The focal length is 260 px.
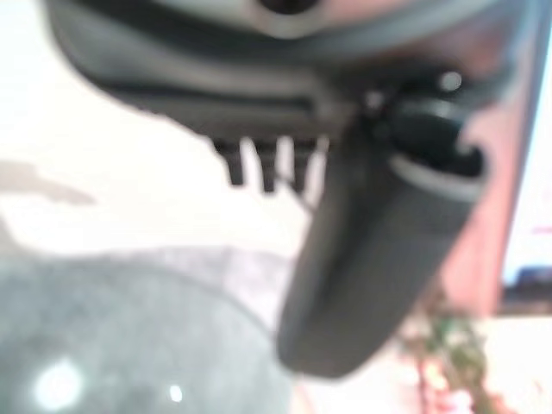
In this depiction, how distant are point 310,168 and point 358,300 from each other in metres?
0.120

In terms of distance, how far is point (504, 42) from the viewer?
0.041 metres

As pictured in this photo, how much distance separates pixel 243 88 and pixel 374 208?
0.033m

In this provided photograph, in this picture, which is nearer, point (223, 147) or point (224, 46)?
point (224, 46)

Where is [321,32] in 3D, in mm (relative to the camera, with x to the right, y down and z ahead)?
(5, -26, 37)

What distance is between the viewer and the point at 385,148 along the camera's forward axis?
0.048 metres

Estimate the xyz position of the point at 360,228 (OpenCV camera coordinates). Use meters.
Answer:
(0.015, 0.002, 0.054)

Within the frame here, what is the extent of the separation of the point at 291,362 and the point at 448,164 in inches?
2.88

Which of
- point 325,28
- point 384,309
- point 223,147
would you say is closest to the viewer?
point 325,28

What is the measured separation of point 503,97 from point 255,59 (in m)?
0.052

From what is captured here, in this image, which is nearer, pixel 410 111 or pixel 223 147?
pixel 410 111

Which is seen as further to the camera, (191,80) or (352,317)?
(352,317)

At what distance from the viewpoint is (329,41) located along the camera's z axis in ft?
0.123

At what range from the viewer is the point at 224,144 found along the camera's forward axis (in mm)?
145

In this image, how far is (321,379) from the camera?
0.088 m

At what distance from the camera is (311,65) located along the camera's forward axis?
1.60 inches

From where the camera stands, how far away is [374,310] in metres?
0.065

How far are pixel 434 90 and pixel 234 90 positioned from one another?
0.117 ft

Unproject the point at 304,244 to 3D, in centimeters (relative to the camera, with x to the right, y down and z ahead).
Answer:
(0.4, 0.7, 7.1)

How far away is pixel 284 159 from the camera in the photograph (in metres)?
0.197

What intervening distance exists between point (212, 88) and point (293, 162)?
125mm

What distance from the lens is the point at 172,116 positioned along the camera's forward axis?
0.201 ft

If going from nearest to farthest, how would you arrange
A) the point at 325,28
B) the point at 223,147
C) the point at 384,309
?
the point at 325,28 < the point at 384,309 < the point at 223,147
